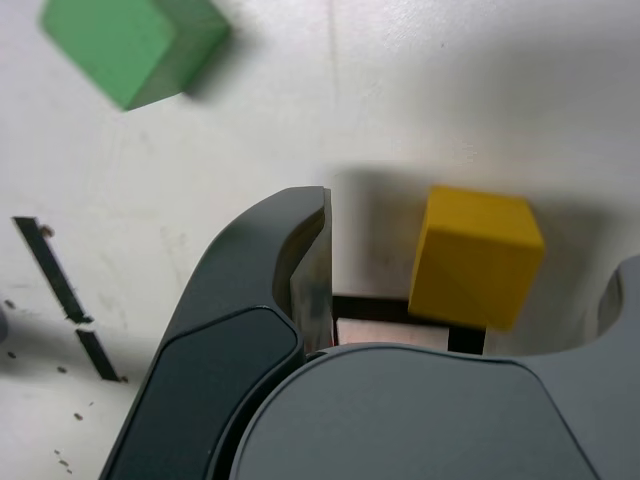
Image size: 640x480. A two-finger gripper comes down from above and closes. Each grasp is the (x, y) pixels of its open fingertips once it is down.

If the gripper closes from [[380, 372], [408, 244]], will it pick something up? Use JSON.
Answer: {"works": false, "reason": "finger_hits_object"}

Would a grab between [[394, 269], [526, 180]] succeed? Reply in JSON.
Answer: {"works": true}

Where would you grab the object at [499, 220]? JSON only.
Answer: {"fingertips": [[375, 271], [580, 206]]}

